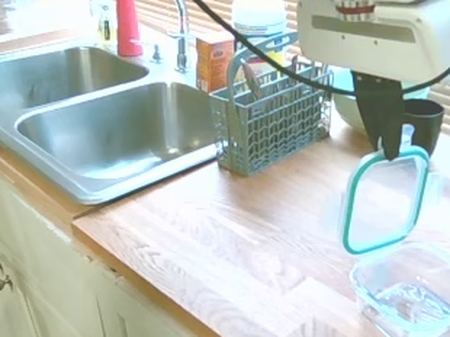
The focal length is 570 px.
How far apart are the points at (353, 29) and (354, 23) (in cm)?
0.6
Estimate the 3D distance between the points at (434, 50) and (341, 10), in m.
0.104
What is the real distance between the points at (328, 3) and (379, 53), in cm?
7.6
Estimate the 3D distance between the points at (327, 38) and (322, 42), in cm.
1.0
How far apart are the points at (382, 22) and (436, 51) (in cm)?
6.7
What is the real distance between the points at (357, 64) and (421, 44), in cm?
9.2
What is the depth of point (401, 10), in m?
0.482
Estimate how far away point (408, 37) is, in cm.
50.1
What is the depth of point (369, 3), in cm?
51.4
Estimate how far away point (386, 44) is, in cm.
52.6
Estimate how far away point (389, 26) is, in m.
0.517
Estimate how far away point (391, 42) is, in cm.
52.1
